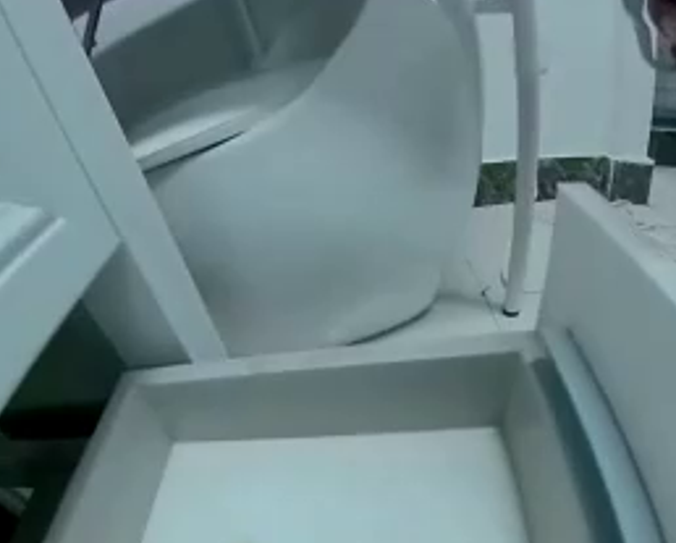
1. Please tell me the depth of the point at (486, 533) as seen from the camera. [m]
approximately 0.160 meters
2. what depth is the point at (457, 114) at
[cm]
approximately 58.7 centimeters
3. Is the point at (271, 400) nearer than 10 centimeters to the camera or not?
no
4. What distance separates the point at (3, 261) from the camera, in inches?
approximately 4.0 inches
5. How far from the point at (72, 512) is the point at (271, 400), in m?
approximately 0.121 meters
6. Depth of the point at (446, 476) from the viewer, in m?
approximately 0.187 meters
